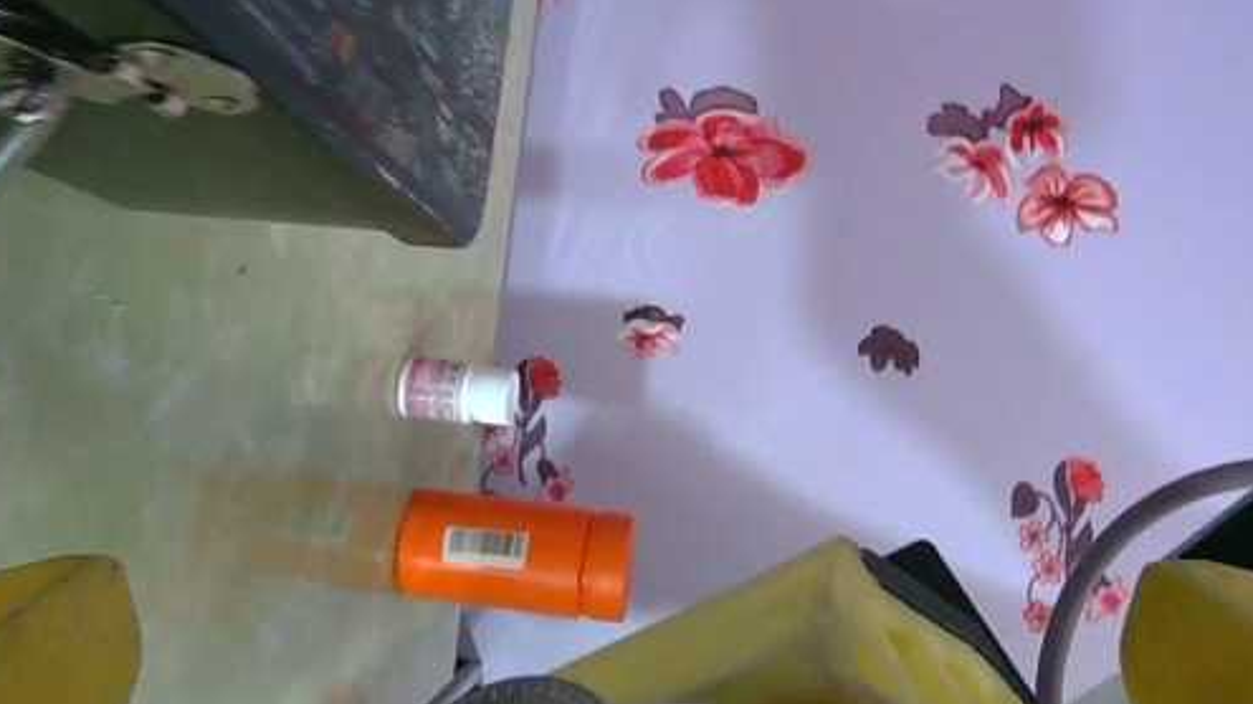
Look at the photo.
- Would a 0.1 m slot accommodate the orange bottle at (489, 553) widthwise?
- yes
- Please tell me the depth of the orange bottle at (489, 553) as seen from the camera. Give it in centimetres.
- 46.3 cm
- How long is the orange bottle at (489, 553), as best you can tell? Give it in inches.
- 4.3 in
